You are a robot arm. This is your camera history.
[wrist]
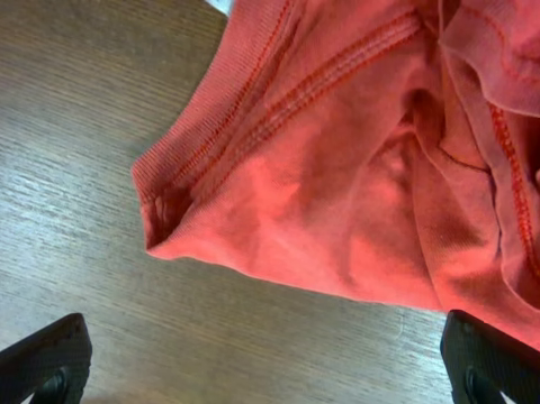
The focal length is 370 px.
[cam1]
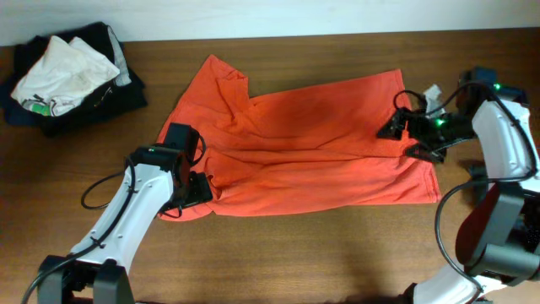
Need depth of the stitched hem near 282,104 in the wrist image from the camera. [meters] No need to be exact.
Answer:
0.14 m
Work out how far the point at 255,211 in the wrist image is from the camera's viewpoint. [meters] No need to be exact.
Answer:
0.15 m
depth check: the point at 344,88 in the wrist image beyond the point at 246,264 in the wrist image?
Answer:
No
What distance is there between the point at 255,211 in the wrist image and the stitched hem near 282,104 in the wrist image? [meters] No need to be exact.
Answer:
0.05 m
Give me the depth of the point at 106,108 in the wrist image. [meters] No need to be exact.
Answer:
0.16 m
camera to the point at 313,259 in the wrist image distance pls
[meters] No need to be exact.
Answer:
0.16 m
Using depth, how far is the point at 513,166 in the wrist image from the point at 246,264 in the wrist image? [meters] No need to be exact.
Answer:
0.11 m
